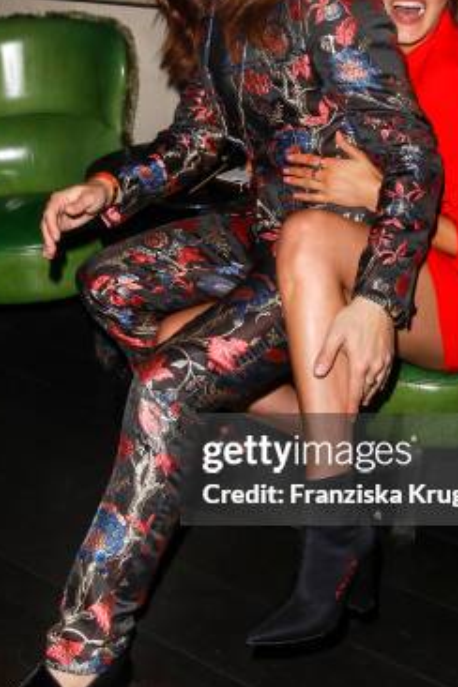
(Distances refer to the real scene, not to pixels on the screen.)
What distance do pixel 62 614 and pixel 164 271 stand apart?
2.29 ft

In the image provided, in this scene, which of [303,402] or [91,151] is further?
[91,151]

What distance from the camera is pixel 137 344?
6.89 ft

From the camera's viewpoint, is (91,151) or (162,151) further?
(91,151)

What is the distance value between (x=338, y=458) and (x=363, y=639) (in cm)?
49

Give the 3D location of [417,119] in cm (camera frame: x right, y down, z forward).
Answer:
(32, -38, 165)

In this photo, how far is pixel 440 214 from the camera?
1801mm

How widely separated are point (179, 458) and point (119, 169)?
0.68 metres

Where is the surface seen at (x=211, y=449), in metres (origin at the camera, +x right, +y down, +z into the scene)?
(-0.04, 0.21, 2.02)

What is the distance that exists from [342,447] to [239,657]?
1.74 ft

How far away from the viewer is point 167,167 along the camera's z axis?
209cm

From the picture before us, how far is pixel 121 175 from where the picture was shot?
2.03 metres

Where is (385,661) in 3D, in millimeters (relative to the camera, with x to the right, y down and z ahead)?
(296, 598, 1901)

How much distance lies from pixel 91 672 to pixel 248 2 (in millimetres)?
1203

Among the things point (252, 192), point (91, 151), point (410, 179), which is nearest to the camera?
point (410, 179)

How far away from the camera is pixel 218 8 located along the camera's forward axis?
1.88 meters

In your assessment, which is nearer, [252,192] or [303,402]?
[303,402]

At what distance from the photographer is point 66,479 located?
2.56 metres

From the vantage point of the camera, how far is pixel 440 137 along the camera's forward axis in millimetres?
1800

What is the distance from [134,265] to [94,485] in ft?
2.36

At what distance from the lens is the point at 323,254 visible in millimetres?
1616

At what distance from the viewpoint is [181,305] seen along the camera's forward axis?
2.04 m

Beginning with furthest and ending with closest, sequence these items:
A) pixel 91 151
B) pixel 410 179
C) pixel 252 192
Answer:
pixel 91 151 > pixel 252 192 > pixel 410 179
